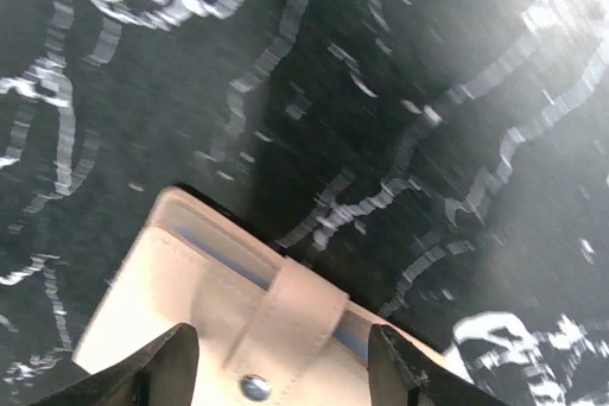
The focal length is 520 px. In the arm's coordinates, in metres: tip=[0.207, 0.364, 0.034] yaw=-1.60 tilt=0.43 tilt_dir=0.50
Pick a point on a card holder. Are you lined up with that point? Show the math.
Card holder: at (281, 399)
Going straight down, the gripper lands at: (279, 333)
Offset right in the image ≈ 0.001 m
Offset up in the image ≈ -0.025 m
Image right, in the arm's axes = (cos(yaw), sin(yaw)) = (cos(-1.60), sin(-1.60)) = (-0.029, -1.000)
Image up, in the arm's axes = (-sin(yaw), cos(yaw)) = (1.000, -0.029)
Move = offset right * image right + offset up * image up = 0.001 * (-0.029, -1.000) + (-0.025) * (1.000, -0.029) = (-0.025, 0.000) m
New position = tip + move = (0.207, 0.364) + (-0.025, 0.000) = (0.182, 0.364) m
Length of the move = sqrt((-0.025)^2 + 0.000^2) = 0.025 m
Lined up (within 0.02 m)? 0.025 >= 0.02, so no
